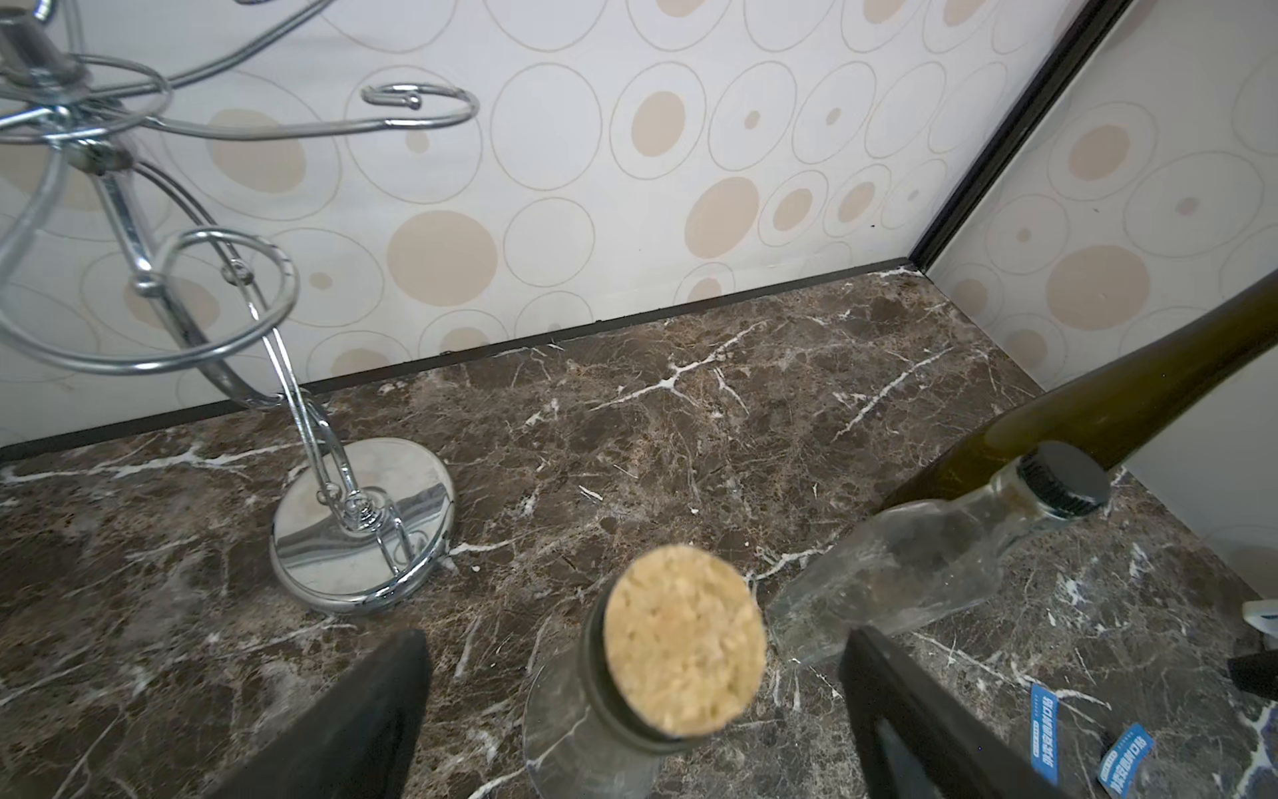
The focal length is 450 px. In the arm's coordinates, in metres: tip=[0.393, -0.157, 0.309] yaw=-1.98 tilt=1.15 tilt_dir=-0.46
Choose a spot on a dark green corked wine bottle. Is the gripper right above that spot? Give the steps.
Dark green corked wine bottle: pixel (1111, 409)
Spot straight below the gripper: (582, 743)
Gap right in the image ≈ 0.310 m
Gap up in the image ≈ 0.149 m
Image right, in the arm's axes = (cos(yaw), sin(yaw)) = (cos(-1.98), sin(-1.98)) = (-0.398, -0.917)
Image up, in the arm's axes = (-sin(yaw), cos(yaw)) = (0.917, -0.398)
Move = gap right * image right + gap up * image up = 0.310 * (-0.398, -0.917) + 0.149 * (0.917, -0.398) = (0.013, -0.344) m
Goal = tip + move = (0.393, -0.157) + (0.013, -0.344) = (0.406, -0.501) m
Length of the move = sqrt(0.013^2 + (-0.344)^2) = 0.344 m
Lined up (within 0.02 m)? 0.344 >= 0.02, so no
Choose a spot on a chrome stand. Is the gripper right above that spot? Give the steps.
Chrome stand: pixel (357, 539)
Spot straight below the gripper: (582, 743)
Gap right in the image ≈ -0.194 m
Gap up in the image ≈ 0.124 m
Image right, in the arm's axes = (cos(yaw), sin(yaw)) = (cos(-1.98), sin(-1.98)) = (-0.398, -0.917)
Image up, in the arm's axes = (-sin(yaw), cos(yaw)) = (0.917, -0.398)
Move = gap right * image right + gap up * image up = -0.194 * (-0.398, -0.917) + 0.124 * (0.917, -0.398) = (0.191, 0.129) m
Goal = tip + move = (0.393, -0.157) + (0.191, 0.129) = (0.584, -0.028) m
Length of the move = sqrt(0.191^2 + 0.129^2) = 0.230 m
Lined up (within 0.02 m)? 0.230 >= 0.02, so no
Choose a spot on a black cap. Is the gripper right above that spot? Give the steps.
Black cap: pixel (1058, 470)
Spot straight below the gripper: (582, 743)
Gap right in the image ≈ 0.174 m
Gap up in the image ≈ 0.070 m
Image right, in the arm's axes = (cos(yaw), sin(yaw)) = (cos(-1.98), sin(-1.98)) = (-0.398, -0.917)
Image up, in the arm's axes = (-sin(yaw), cos(yaw)) = (0.917, -0.398)
Move = gap right * image right + gap up * image up = 0.174 * (-0.398, -0.917) + 0.070 * (0.917, -0.398) = (-0.005, -0.187) m
Goal = tip + move = (0.393, -0.157) + (-0.005, -0.187) = (0.388, -0.344) m
Length of the move = sqrt((-0.005)^2 + (-0.187)^2) = 0.187 m
Lined up (within 0.02 m)? 0.187 >= 0.02, so no
